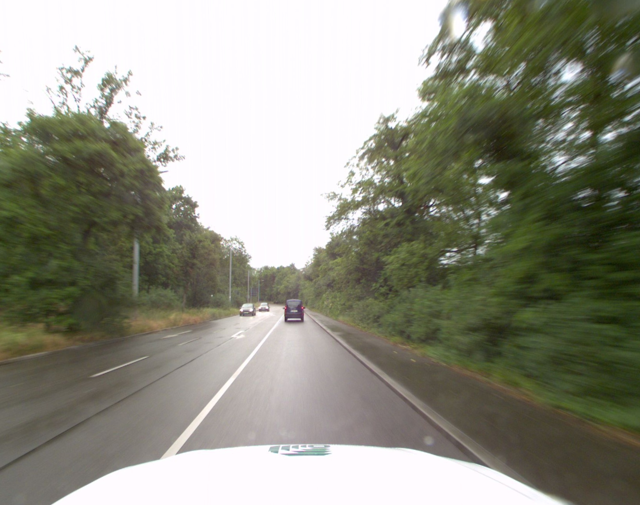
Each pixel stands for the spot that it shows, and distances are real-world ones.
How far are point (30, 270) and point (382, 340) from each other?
1244cm

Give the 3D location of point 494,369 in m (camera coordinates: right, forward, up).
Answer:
(3.26, 7.15, -2.20)

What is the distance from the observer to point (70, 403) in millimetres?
5318

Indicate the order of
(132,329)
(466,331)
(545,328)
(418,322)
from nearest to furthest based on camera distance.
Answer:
(545,328), (466,331), (418,322), (132,329)

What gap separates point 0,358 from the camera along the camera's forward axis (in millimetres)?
8770

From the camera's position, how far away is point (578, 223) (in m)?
6.29

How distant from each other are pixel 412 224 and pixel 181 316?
18783 millimetres

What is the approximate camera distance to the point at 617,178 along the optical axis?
664 cm

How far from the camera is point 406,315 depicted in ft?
44.8

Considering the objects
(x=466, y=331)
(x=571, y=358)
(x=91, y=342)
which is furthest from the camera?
(x=91, y=342)

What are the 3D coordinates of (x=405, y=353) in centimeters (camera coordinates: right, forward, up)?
(237, 1054, -283)

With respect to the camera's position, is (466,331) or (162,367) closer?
(162,367)

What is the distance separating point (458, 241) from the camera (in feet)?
47.0

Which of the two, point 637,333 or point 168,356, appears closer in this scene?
point 637,333

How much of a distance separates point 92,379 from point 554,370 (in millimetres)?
8298

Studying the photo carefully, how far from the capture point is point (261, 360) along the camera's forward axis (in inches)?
384

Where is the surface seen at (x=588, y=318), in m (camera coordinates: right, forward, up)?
(3.93, 5.80, -0.99)

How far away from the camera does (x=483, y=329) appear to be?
8.36m

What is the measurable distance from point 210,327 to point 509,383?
19374 mm

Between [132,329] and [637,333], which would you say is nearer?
[637,333]

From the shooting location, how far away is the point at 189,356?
10.3 m

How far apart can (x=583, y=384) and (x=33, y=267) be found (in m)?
14.7

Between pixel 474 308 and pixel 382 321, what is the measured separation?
8194mm
